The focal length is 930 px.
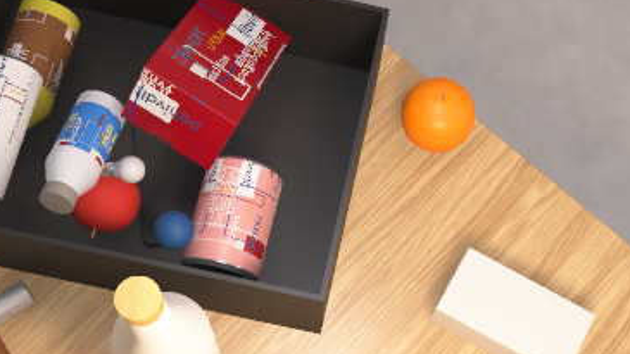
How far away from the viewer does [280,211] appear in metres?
0.95

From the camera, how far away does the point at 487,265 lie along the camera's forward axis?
2.919 ft

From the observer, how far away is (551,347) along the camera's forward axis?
2.815 feet

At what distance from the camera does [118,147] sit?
979 millimetres

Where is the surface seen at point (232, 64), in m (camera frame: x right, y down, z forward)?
(-0.076, -0.104, 0.897)

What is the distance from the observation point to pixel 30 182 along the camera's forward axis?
962mm

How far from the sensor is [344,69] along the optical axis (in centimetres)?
102.2

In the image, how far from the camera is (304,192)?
37.96 inches

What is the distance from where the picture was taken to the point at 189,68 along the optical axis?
864 millimetres

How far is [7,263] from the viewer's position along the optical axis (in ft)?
2.99
